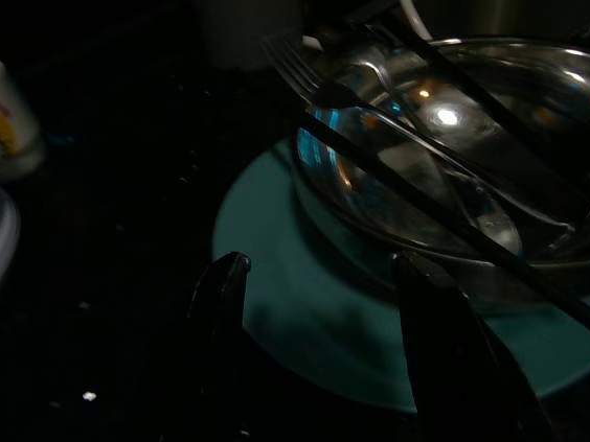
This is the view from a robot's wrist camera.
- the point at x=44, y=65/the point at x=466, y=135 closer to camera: point at x=466, y=135
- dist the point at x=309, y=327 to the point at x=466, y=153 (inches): 5.0
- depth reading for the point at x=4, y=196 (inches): 12.0
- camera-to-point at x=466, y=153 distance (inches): 9.2
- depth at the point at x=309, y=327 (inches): 7.8
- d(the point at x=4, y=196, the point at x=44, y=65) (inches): 7.0
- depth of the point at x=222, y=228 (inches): 10.3
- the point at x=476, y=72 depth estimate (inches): 9.3
